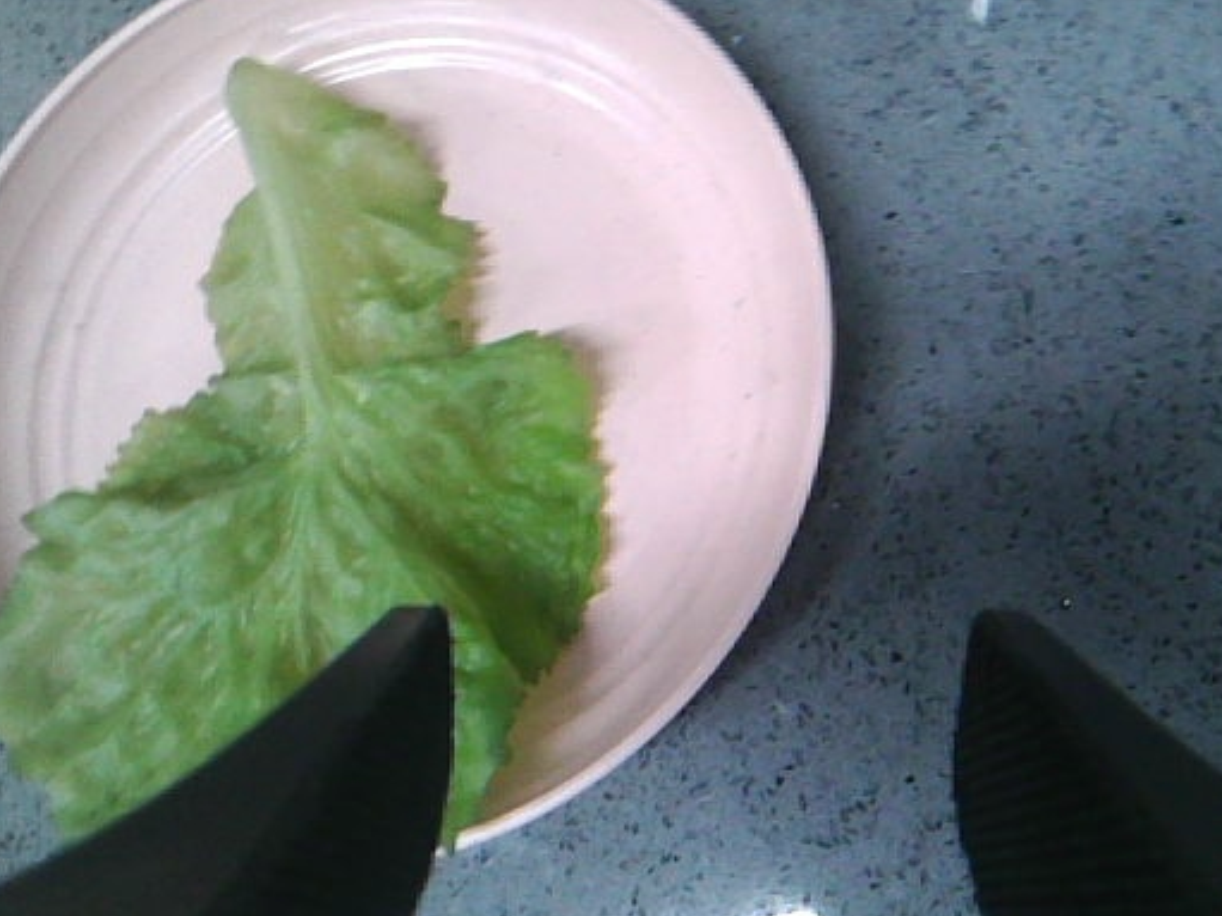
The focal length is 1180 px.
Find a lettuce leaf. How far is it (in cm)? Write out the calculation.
Location: (367, 462)
Edge pixels: (135, 432), (573, 631)
Span in pixels = √((573 - 135)² + (631 - 432)²) = 481 px
Real span ≈ 10.8 cm
Distance = focal length × real span / span in pixels = 1180 × 10.8 / 481 = 26.5 cm
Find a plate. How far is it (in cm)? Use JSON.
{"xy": [622, 168], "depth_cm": 26.6}
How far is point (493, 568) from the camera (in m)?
0.241
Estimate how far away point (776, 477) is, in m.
0.237
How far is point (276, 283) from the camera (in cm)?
26.1
